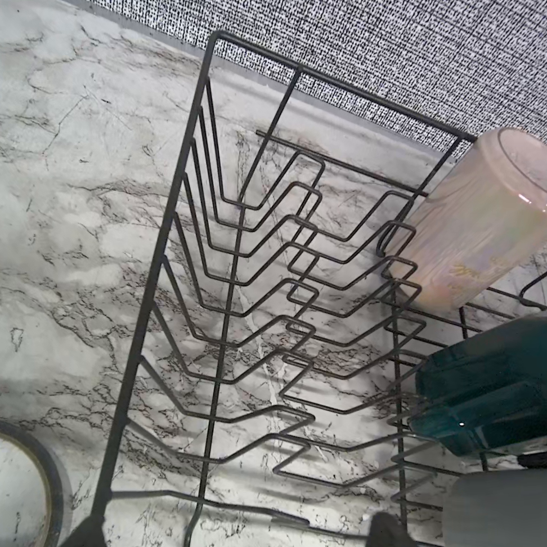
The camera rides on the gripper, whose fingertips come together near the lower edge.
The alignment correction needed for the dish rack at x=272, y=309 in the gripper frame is 36 mm to the right and 49 mm down.
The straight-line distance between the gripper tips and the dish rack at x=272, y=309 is 234 mm.
